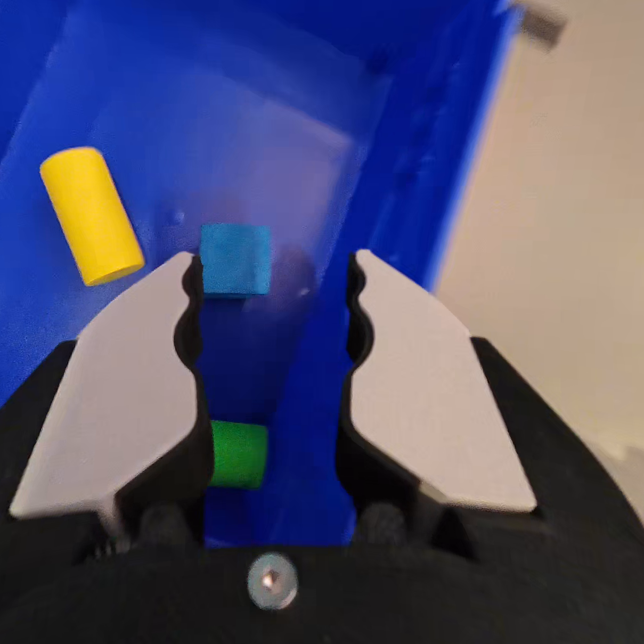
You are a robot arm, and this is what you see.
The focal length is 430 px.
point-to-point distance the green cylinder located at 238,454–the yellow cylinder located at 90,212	12.9 centimeters
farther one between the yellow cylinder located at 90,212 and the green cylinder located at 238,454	the green cylinder
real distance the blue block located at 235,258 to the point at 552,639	15.3 centimeters
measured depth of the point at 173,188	22.6 centimeters
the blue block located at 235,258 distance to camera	17.8 centimeters
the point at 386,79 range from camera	25.8 centimeters
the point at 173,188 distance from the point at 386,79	14.8 centimeters
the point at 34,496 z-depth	6.2 centimeters
